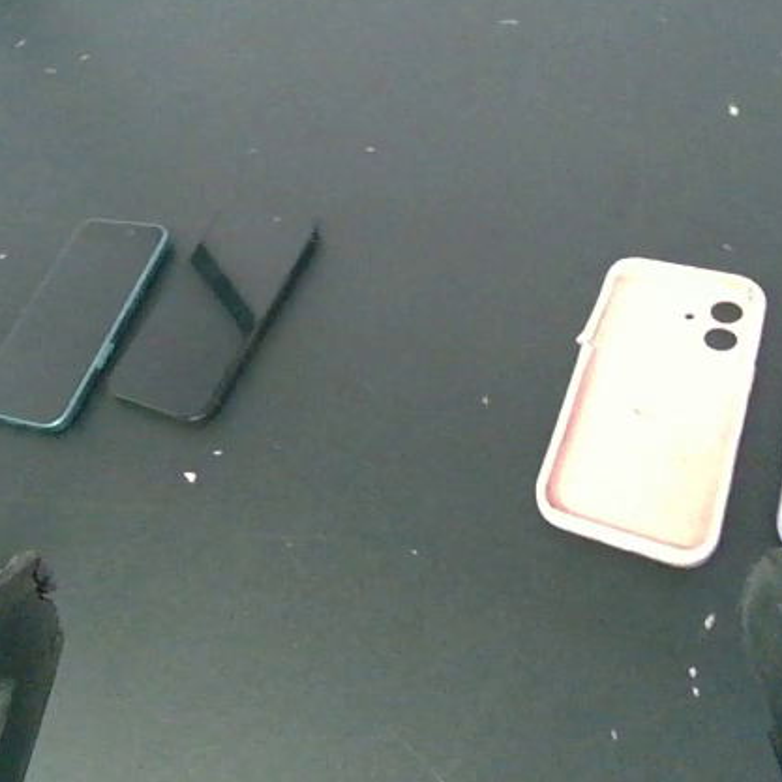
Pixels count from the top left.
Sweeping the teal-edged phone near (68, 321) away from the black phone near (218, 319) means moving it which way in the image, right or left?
Left

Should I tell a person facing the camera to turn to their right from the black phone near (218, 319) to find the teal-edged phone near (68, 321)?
Yes

